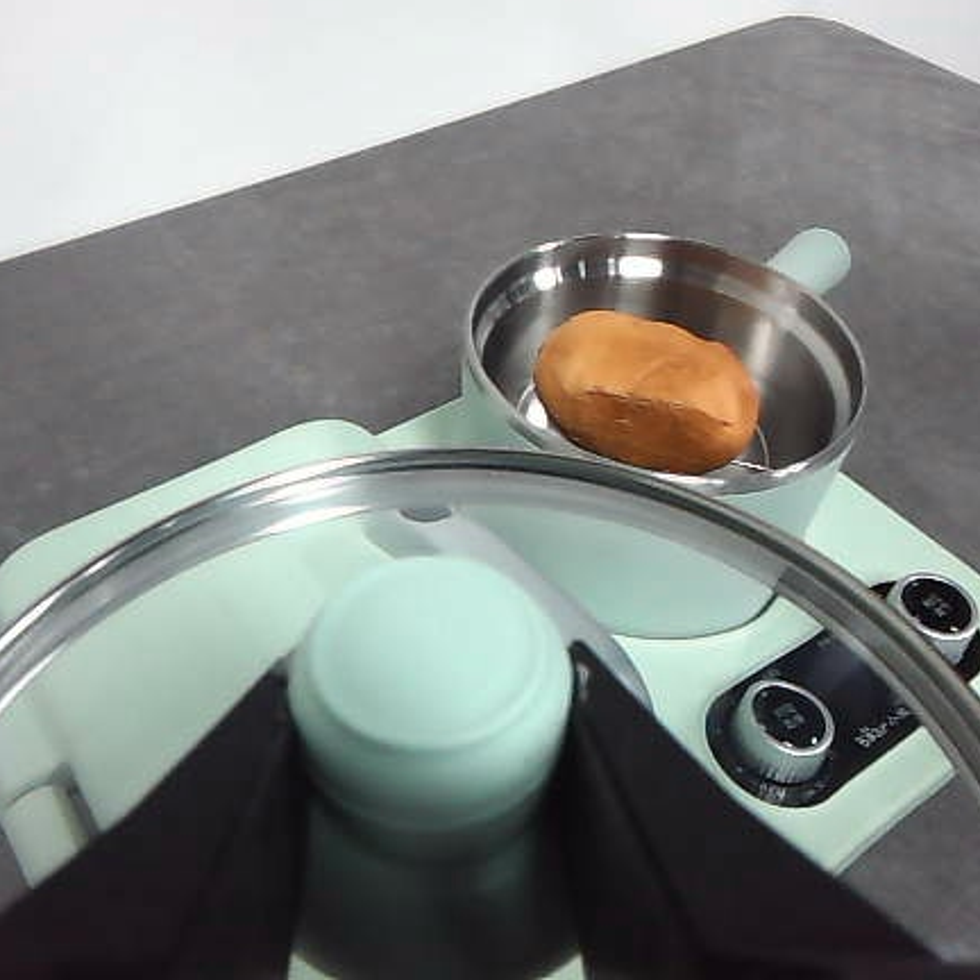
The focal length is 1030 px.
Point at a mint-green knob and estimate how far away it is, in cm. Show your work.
Position in the image: (432, 672)
Edge pixels: (365, 823), (496, 571)
Apparent span = √((496 − 365)² + (823 − 571)²) = 284 px
Real span ≈ 3.1 cm
Distance from the camera = focal length × real span ÷ apparent span = 1030 × 3.1 ÷ 284 = 11.2 cm
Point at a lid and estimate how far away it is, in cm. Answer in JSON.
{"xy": [826, 717], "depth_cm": 36.3}
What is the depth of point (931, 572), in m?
0.419
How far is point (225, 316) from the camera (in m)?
0.636
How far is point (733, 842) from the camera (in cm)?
7.9
